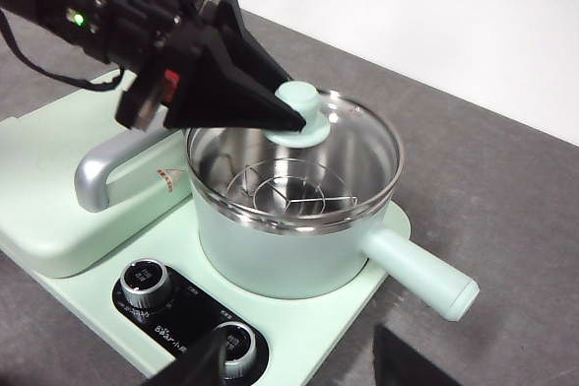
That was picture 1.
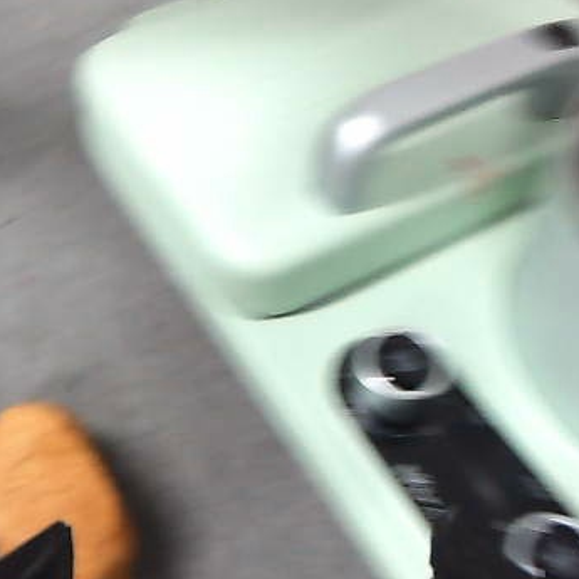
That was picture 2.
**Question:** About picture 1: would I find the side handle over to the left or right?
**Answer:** Right.

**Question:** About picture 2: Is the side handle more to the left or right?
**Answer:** Right.

